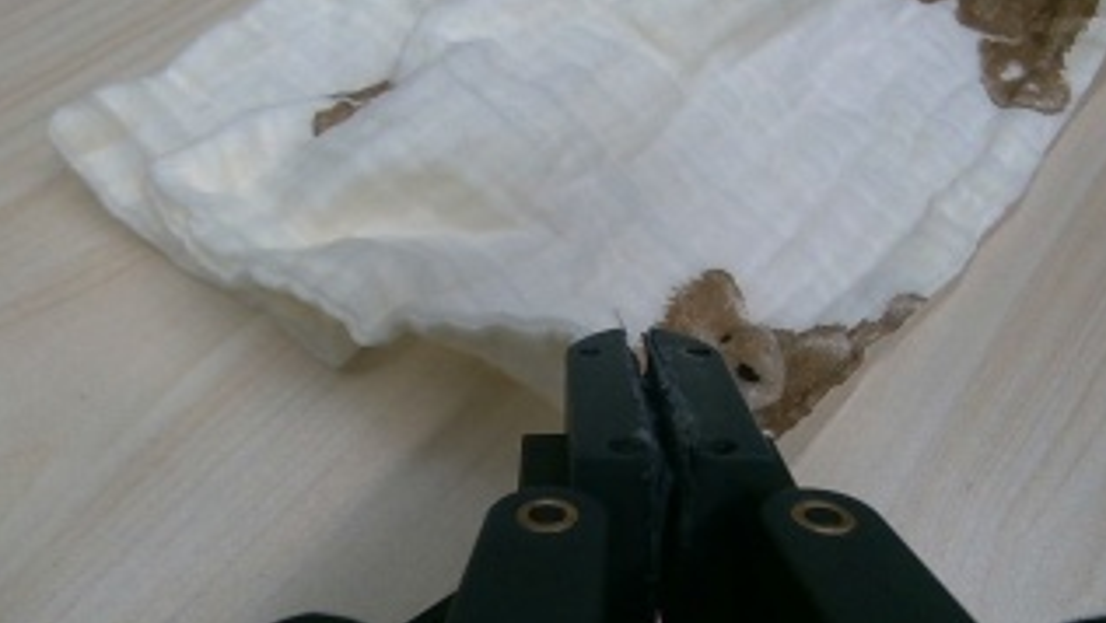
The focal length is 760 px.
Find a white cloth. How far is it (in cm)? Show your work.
Position in the image: (687, 103)
Edge pixels: (71, 162), (1037, 162)
Apparent span = 1037 - 71 = 966 px
Real span ≈ 23.5 cm
Depth = focal length × real span / apparent span = 760 × 23.5 / 966 = 18.5 cm
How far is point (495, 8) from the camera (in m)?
0.20
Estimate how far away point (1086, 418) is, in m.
0.17
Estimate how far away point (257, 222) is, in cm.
16.4
